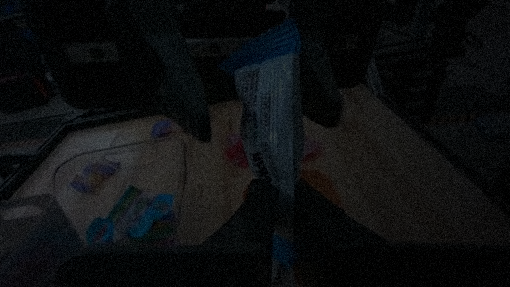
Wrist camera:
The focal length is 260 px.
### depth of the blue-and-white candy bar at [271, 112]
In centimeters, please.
Close to 8.9 centimeters.

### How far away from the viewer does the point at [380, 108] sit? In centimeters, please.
50.3 centimeters or so.

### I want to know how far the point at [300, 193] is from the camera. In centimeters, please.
9.1 centimeters from the camera.

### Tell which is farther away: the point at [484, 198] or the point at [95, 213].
It's the point at [95, 213].

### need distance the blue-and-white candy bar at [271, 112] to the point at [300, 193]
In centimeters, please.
approx 3.0 centimeters

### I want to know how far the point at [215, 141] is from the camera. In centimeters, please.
Around 50.1 centimeters.

